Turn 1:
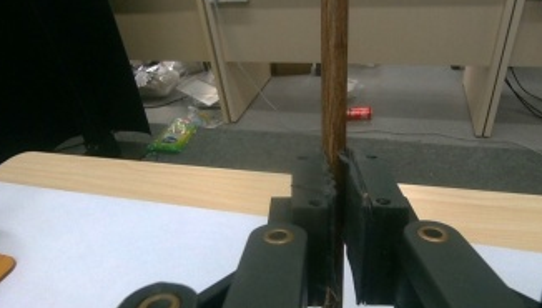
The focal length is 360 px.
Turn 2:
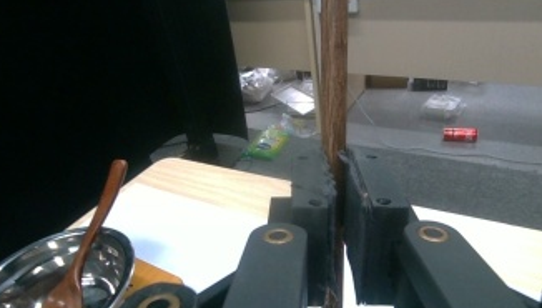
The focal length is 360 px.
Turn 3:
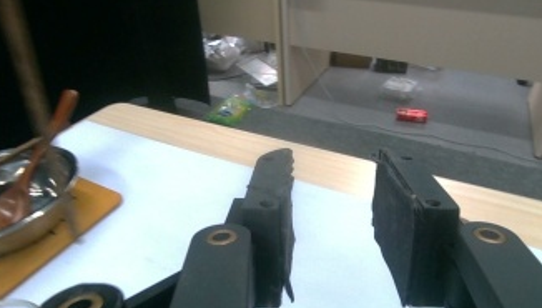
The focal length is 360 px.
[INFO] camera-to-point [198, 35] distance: 1.45 metres.
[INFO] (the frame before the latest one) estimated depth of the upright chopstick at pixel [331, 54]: 0.09 metres.
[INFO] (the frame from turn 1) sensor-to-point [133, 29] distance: 1.76 metres.
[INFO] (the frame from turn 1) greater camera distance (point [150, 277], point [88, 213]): Point [88, 213].
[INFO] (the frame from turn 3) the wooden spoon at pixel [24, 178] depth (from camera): 0.37 metres.
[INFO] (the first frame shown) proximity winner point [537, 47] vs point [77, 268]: Point [77, 268].
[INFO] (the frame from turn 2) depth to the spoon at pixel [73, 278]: 0.31 metres.
